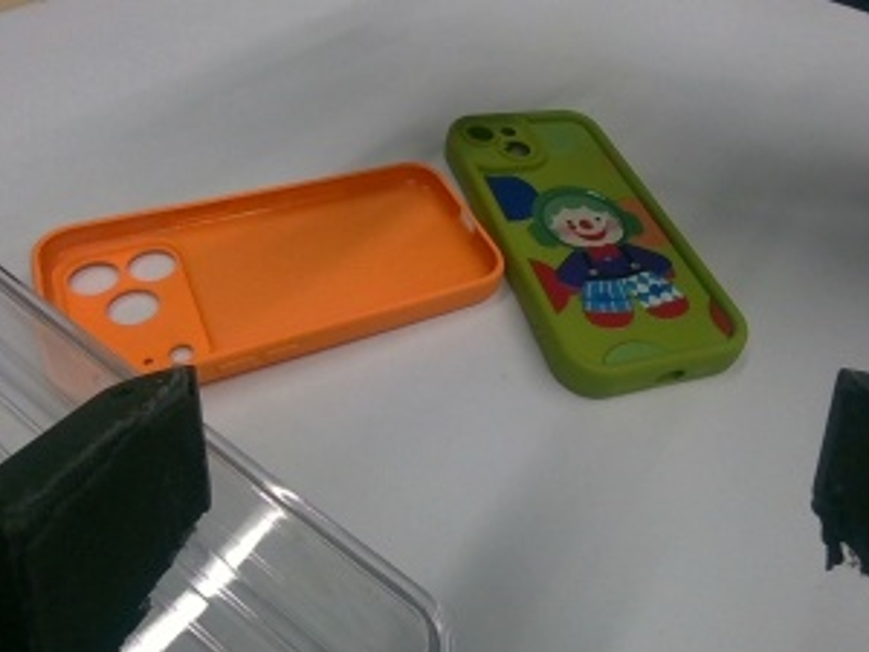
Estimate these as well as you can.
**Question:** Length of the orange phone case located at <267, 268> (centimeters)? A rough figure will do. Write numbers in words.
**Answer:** Fifteen centimetres.

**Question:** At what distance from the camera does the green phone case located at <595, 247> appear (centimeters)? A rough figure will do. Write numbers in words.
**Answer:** Twenty-five centimetres.

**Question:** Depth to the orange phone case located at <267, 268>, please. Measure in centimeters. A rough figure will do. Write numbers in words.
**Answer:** Twenty-three centimetres.

